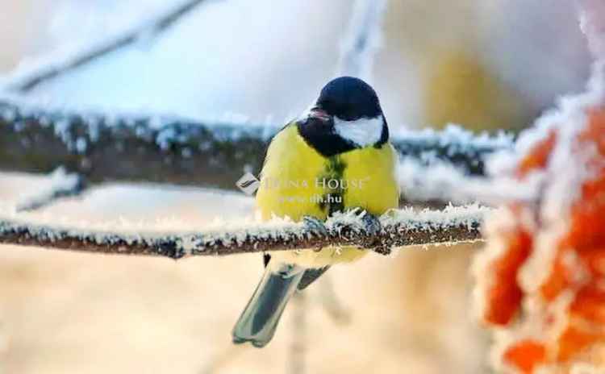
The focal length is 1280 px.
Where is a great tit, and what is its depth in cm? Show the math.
Location: (319, 190)
Opposite edges: (254, 345), (365, 84)
Apparent span = √((365 - 254)² + (345 - 84)²) = 284 px
Actual span ≈ 12.5 cm
Depth = focal length · actual span / apparent span = 1280 · 12.5 / 284 = 56.3 cm
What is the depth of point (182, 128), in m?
0.596
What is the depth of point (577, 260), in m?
0.397
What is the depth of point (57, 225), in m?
0.393
